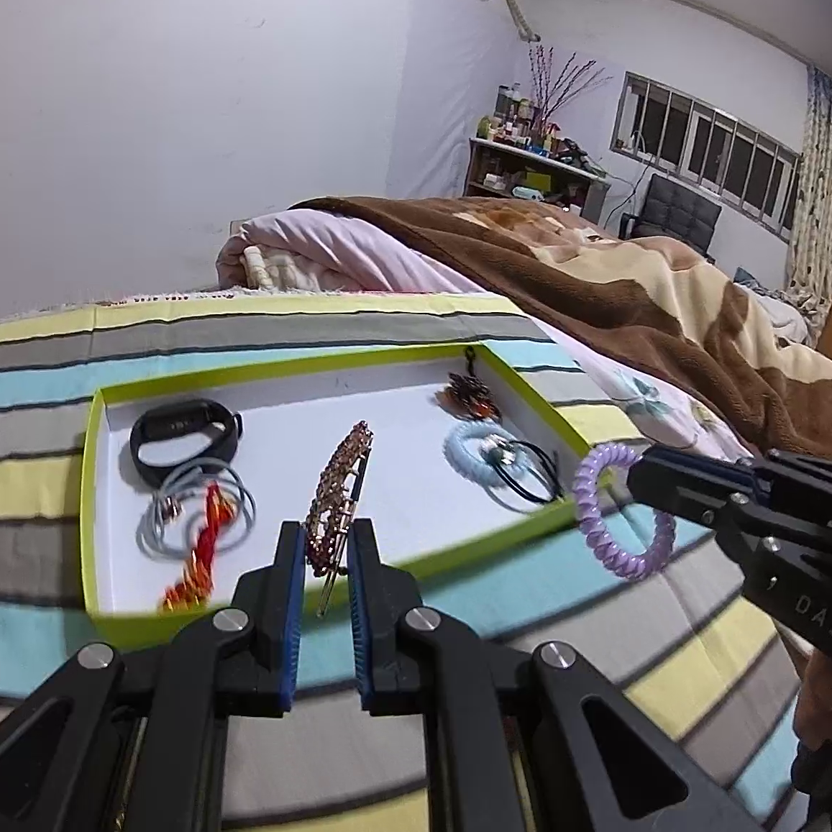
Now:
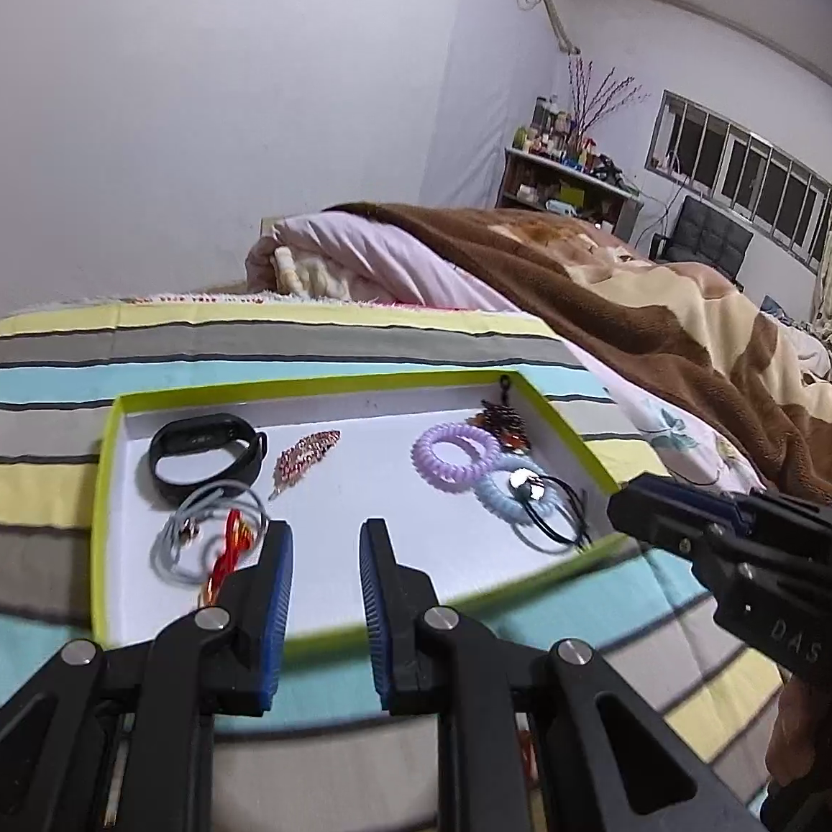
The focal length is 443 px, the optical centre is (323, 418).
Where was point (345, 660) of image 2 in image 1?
[330, 621]
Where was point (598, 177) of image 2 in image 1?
[564, 161]
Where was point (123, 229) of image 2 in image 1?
[94, 240]
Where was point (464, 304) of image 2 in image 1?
[430, 288]
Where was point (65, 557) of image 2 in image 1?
[55, 544]
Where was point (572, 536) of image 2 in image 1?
[546, 496]
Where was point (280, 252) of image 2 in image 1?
[249, 251]
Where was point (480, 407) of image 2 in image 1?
[448, 380]
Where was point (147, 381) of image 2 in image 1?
[125, 376]
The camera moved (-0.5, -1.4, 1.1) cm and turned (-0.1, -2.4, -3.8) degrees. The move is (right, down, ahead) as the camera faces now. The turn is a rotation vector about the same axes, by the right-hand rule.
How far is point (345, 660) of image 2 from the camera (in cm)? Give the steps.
In image 1: (330, 621)
Lens distortion: too large to triangulate
Estimated depth ≈ 16.9 cm
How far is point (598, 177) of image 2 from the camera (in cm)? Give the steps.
In image 1: (564, 161)
Lens distortion: too large to triangulate
Estimated depth ≈ 169.3 cm
